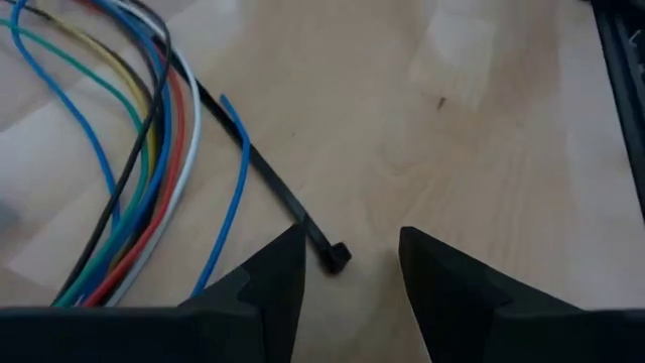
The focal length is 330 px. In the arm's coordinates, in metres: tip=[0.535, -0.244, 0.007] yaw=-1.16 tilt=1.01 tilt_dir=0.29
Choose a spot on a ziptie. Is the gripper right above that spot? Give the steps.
Ziptie: at (273, 187)
Spot straight below the gripper: (354, 241)
Gap right in the picture ≈ -0.029 m
Gap up in the picture ≈ 0.017 m
Picture right, in the arm's axes = (cos(yaw), sin(yaw)) = (cos(-1.16), sin(-1.16)) = (0.399, -0.917)
Picture up, in the arm's axes = (-sin(yaw), cos(yaw)) = (0.917, 0.399)
Move = gap right · picture right + gap up · picture up = -0.029 · (0.399, -0.917) + 0.017 · (0.917, 0.399) = (0.004, 0.033) m
Goal = tip + move = (0.535, -0.244) + (0.004, 0.033) = (0.539, -0.211) m
Distance to move = √(0.004² + 0.033²) = 0.033 m
Lined up (within 0.02 m)? 0.033 ≥ 0.02, so no
